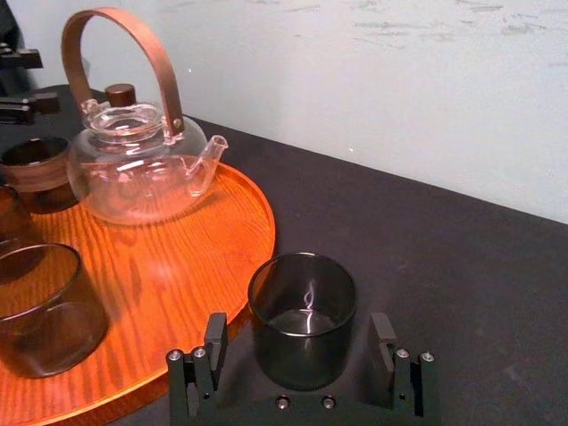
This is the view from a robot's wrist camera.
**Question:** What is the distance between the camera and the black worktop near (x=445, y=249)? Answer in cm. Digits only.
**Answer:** 32.3

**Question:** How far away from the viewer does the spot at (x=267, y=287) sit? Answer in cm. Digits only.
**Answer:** 23.9

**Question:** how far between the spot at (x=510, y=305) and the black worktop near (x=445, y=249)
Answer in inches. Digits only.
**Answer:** 2.8

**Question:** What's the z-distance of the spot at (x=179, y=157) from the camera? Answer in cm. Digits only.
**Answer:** 33.6

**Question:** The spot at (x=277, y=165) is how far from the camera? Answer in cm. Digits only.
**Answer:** 46.7

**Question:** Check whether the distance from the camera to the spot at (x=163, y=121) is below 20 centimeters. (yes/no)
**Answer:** no

